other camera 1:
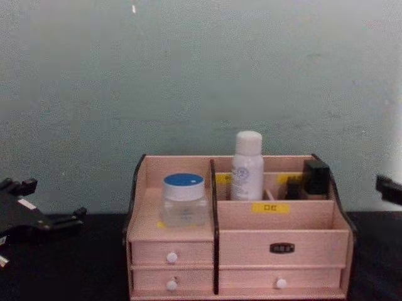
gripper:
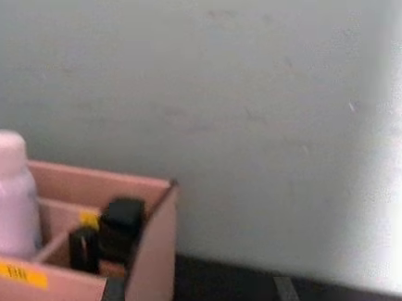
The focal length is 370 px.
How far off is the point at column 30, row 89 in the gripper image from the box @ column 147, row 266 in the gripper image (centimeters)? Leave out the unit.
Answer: 29.1
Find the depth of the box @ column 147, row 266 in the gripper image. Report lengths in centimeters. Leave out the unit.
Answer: 28.2
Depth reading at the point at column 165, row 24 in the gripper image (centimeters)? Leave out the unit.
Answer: 39.2
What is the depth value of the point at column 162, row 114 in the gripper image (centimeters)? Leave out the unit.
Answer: 42.5
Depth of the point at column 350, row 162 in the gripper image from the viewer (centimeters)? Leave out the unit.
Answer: 40.0
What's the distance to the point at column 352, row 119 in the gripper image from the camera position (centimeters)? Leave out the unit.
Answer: 38.6
